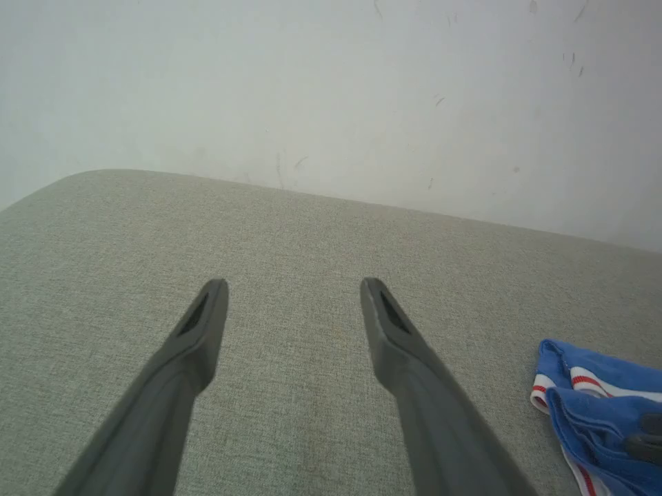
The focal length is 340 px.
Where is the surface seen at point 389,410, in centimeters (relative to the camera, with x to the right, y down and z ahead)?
(3.4, 9.7, 20.8)

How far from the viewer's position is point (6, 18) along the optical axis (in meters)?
0.476

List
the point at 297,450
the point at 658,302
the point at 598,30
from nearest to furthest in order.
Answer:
the point at 297,450, the point at 658,302, the point at 598,30

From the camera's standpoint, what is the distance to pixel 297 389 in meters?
0.210

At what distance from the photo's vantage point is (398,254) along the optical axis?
348 mm

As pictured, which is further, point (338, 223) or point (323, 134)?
point (323, 134)

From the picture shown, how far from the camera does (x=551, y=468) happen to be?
0.649 ft

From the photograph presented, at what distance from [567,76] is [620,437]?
1.623ft

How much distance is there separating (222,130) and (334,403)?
49.9cm

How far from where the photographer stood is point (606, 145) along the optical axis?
0.540 metres

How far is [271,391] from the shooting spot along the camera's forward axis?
0.206 meters

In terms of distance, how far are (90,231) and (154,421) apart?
0.339 meters

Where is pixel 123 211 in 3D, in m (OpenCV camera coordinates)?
(-0.231, -0.041, 0.363)

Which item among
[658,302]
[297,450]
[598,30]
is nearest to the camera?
[297,450]

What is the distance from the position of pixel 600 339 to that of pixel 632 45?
1.440ft

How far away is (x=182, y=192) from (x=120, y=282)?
0.185 m

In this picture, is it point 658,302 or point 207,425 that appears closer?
point 207,425

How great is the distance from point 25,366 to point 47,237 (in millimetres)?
165

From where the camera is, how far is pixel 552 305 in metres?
0.312

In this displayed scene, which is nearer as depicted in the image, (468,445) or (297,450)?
(468,445)

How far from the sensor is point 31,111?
1.841 ft

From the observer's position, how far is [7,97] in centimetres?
54.8

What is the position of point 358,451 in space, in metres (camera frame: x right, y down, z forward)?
(0.015, 0.111, 0.189)
